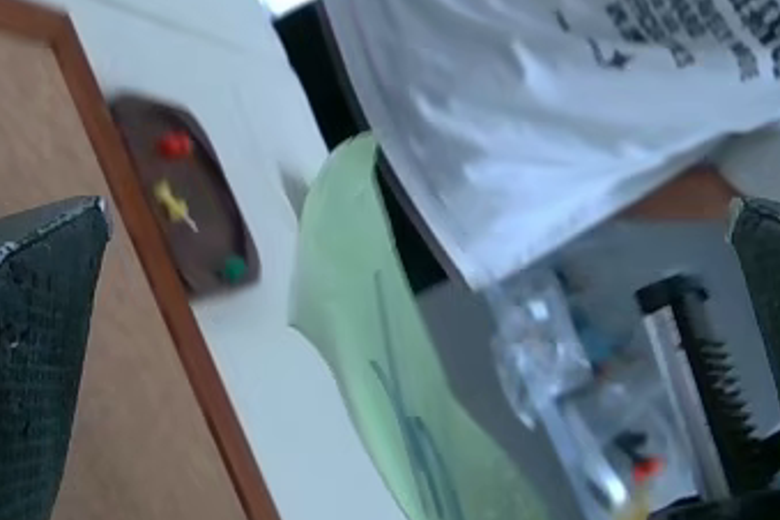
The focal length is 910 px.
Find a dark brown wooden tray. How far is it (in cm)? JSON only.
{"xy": [205, 249], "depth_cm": 36.0}
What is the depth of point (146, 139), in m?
0.357
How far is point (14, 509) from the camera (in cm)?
7.7
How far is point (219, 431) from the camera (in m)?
0.300
